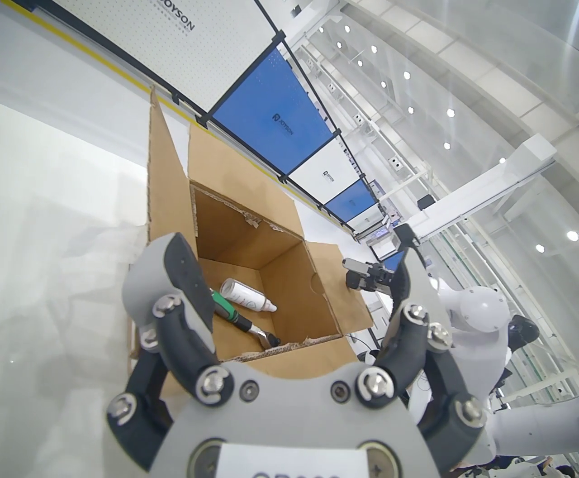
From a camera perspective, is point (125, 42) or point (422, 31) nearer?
point (125, 42)

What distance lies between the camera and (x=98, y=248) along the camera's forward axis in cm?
29.9

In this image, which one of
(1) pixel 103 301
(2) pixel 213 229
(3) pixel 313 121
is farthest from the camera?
(3) pixel 313 121

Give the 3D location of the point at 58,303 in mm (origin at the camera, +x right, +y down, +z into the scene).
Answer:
(-275, 75, 232)

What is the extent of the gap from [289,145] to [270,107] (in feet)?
2.019

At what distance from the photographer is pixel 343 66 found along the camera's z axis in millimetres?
6702

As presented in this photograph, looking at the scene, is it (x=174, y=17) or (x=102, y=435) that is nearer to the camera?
(x=102, y=435)

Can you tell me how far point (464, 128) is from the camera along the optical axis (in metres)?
5.297

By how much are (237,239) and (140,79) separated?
7.307ft

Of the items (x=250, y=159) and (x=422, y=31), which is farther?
(x=422, y=31)

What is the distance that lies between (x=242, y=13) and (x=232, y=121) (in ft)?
3.170

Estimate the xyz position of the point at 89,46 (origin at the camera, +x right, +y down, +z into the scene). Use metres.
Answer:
(-1.502, -1.405, 1.398)

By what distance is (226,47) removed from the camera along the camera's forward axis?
1796mm

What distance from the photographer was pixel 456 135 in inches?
214.58

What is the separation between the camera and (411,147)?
20.675 ft

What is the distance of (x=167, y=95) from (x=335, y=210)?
3566 millimetres

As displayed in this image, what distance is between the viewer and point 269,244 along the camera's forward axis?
48.6cm

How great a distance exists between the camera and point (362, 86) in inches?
260.85

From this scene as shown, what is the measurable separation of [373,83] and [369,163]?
2.528 meters

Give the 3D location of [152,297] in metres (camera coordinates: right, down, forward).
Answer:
(-0.051, 0.021, 0.076)

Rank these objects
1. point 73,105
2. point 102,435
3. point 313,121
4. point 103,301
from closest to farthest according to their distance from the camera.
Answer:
point 102,435 → point 103,301 → point 73,105 → point 313,121

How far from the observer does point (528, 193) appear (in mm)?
4783

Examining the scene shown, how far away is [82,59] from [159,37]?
59.1 cm
